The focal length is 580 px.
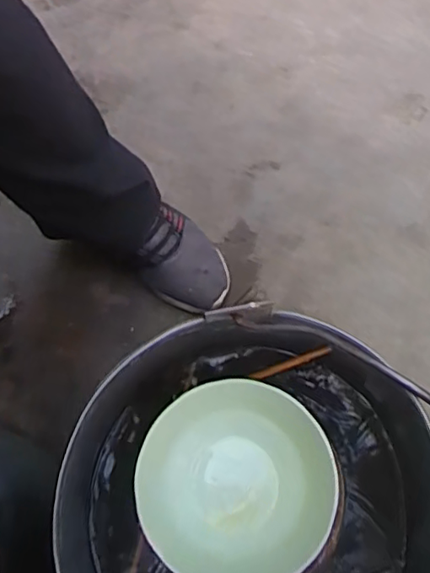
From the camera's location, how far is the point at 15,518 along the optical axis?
0.501 metres

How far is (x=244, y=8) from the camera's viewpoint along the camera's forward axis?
0.983 m

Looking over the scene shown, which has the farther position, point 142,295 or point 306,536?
point 142,295

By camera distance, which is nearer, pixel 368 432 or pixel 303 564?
pixel 303 564

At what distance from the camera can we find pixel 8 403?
75.0cm

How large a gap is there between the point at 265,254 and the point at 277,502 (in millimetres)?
389

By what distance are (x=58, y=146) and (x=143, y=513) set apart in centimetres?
36.1

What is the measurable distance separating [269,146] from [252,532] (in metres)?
0.585

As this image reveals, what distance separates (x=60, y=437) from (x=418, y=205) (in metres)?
0.595

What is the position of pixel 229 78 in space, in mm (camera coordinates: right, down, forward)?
(24, -336, 933)

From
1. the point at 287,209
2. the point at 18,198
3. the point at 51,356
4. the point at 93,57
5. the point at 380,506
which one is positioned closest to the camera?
the point at 380,506

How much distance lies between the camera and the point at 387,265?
0.822m

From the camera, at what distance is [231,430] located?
589 mm

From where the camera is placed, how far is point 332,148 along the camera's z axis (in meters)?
0.895

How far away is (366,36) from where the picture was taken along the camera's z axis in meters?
0.960

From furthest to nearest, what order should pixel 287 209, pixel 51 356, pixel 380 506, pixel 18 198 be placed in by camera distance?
pixel 287 209
pixel 51 356
pixel 18 198
pixel 380 506

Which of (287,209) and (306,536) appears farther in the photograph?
(287,209)

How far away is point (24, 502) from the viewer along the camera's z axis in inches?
20.84

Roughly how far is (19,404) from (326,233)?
18.99 inches

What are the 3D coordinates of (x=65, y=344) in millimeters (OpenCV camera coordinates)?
(-201, 78, 780)

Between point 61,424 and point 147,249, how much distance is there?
24.6 centimetres

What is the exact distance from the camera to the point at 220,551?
49.8 centimetres

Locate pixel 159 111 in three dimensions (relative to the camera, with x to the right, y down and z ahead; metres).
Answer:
(-0.088, -0.278, 0.920)
